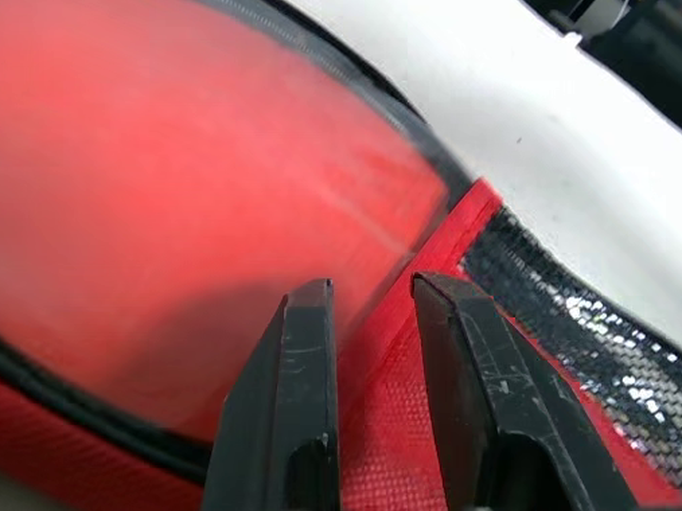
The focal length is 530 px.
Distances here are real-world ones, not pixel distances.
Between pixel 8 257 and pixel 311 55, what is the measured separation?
139 millimetres

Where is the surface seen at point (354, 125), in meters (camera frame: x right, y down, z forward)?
(0.005, -0.046, 0.187)

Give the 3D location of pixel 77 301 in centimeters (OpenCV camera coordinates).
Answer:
(-5.0, 0.9, 9.9)

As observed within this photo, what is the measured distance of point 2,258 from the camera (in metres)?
0.097

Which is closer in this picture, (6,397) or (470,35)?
(6,397)

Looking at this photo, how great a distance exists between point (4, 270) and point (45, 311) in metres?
0.011

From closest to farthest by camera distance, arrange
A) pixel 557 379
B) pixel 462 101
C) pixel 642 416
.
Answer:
pixel 557 379
pixel 642 416
pixel 462 101

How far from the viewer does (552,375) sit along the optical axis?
7.4 centimetres

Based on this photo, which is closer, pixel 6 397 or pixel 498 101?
pixel 6 397

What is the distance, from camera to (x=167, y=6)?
16.7 cm

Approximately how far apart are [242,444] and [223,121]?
0.109 meters

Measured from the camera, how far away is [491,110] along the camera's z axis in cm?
34.5

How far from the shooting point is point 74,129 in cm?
12.1

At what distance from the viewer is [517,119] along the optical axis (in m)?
0.359

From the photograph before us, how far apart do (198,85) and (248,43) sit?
39 mm

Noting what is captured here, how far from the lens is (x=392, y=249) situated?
15.5 cm

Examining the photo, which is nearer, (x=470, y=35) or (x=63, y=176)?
(x=63, y=176)

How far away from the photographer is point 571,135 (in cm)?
39.9

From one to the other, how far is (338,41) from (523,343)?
174 mm

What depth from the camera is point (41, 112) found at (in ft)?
0.393

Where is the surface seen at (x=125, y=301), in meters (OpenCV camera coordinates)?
(-0.043, 0.009, 0.105)

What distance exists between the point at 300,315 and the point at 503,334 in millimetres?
31

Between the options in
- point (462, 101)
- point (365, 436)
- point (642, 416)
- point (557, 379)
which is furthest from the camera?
point (462, 101)
